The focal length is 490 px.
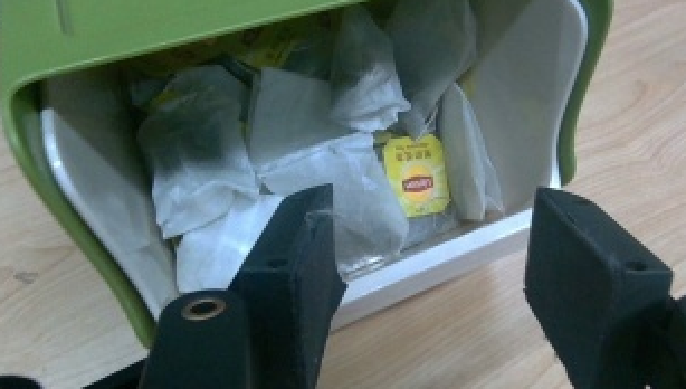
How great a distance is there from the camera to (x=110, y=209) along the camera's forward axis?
123mm

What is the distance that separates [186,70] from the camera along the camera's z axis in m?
0.199

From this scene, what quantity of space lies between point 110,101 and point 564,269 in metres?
0.151

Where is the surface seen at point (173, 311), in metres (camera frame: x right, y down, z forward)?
(-0.024, 0.017, 0.072)

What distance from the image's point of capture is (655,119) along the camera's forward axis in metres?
0.268

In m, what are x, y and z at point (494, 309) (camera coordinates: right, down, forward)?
(0.065, 0.049, 0.201)

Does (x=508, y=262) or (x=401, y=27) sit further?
(x=508, y=262)

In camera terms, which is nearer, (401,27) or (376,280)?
(376,280)

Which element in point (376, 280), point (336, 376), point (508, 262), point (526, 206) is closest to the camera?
point (376, 280)

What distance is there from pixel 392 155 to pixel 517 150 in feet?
0.169

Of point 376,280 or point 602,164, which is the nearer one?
point 376,280

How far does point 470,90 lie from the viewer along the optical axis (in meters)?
0.186

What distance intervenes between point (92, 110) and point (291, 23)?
96 mm

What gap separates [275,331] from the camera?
78 mm

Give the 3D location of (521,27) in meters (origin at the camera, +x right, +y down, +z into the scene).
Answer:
(0.056, -0.052, 0.149)

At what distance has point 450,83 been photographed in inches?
7.26

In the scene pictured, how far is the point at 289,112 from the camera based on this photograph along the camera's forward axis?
17.8 centimetres

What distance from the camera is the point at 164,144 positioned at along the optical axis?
172 millimetres

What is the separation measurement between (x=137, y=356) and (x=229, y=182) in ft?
0.290

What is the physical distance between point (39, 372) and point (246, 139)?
0.121 m

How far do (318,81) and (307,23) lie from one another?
40 mm

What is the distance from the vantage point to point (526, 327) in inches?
7.71

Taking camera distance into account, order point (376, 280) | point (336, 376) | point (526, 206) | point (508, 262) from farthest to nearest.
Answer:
1. point (508, 262)
2. point (336, 376)
3. point (526, 206)
4. point (376, 280)
